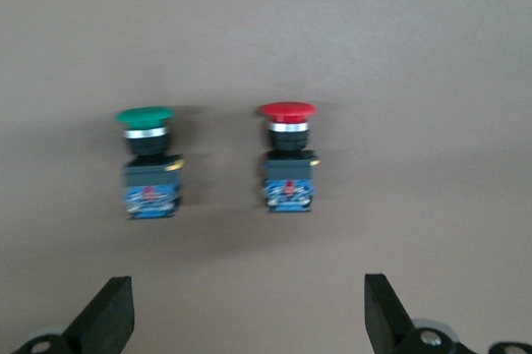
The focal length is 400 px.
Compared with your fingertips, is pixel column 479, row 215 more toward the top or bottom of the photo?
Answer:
Pixel column 479, row 215 is nearer the top of the photo than the fingertips.
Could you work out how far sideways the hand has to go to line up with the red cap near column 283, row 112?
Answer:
I'd say 18 mm right.
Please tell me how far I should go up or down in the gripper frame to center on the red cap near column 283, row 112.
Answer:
It's 65 mm up.
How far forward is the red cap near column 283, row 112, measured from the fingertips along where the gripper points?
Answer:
Looks like 122 mm.
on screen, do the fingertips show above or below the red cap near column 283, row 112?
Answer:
The fingertips appear below the red cap near column 283, row 112 in the picture.
